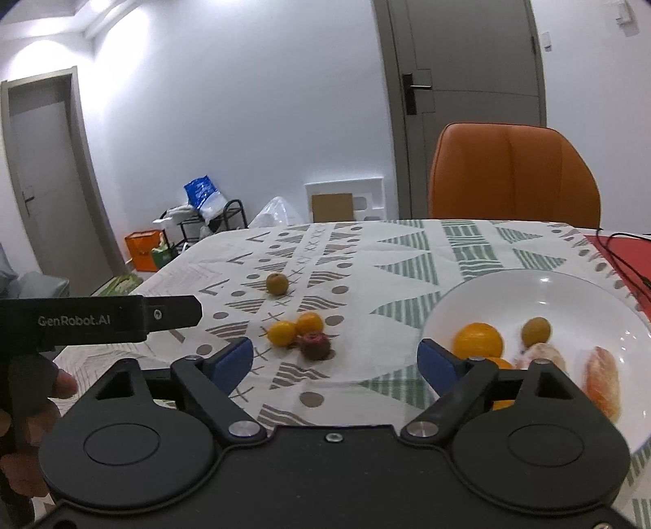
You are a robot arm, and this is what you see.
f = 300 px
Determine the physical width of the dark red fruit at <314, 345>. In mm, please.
Approximately 25mm.

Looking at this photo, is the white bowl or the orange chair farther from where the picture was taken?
The orange chair.

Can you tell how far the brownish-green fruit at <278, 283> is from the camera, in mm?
Approximately 337mm.

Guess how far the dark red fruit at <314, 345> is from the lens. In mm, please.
Approximately 243mm.

